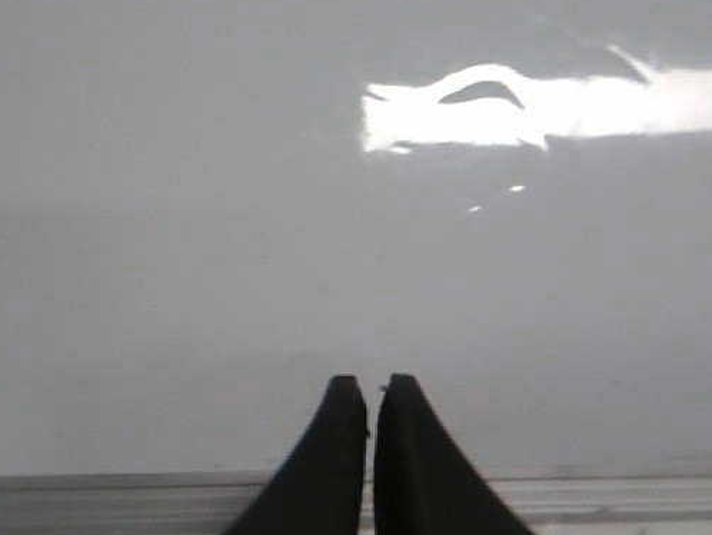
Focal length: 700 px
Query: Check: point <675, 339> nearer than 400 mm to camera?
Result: yes
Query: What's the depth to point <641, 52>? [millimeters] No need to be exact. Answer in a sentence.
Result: That's 175 mm.
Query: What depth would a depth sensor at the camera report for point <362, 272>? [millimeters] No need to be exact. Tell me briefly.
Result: Estimated at 161 mm.
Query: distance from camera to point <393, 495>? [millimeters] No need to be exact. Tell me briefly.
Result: 89 mm, roughly.
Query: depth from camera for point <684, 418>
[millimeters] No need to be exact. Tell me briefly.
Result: Somewhere near 162 mm.
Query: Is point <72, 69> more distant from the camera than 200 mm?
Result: no
